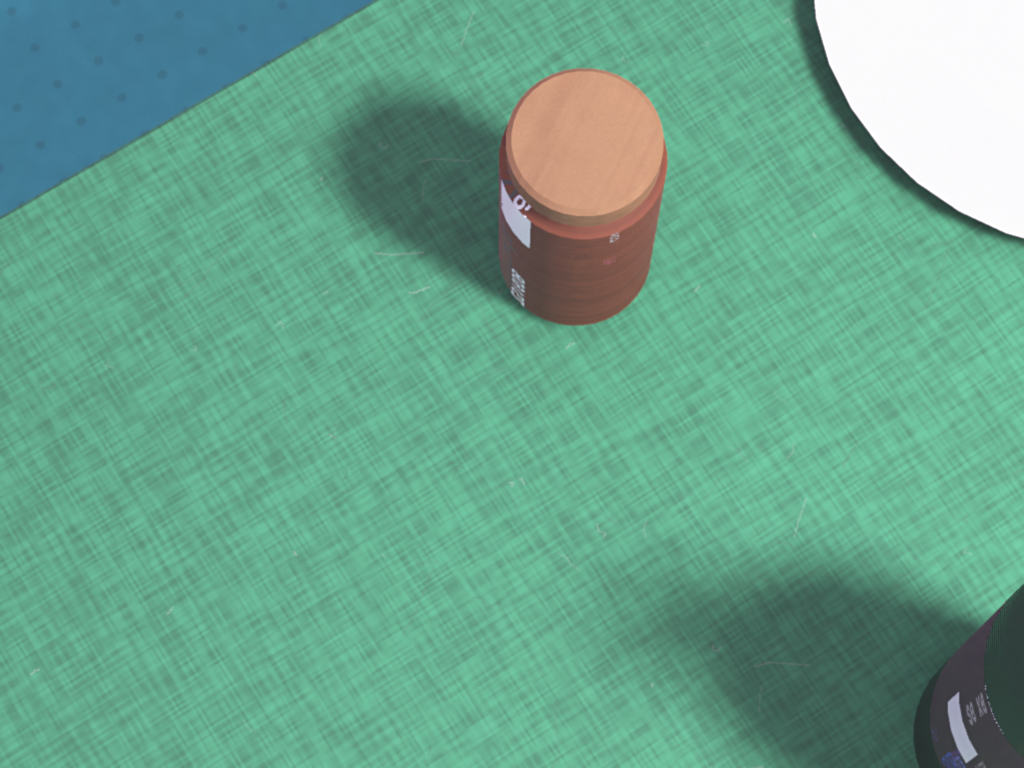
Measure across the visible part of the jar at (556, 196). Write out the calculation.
True size ≈ 5.9 cm
Edge pixels: (499, 196), (661, 196)
Apparent size = 661 − 499 = 162 px
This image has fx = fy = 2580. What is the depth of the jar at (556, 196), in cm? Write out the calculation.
Distance from the camera = focal length × true size / apparent size = 2580 × 5.9 / 162 = 94.0 cm
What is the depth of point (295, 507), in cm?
101.3
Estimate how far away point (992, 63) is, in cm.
106.0
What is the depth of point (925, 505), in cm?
101.4
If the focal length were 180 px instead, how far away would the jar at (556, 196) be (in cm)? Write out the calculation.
Distance from the camera = focal length × true size / apparent size = 180 × 5.9 / 162 = 6.6 cm
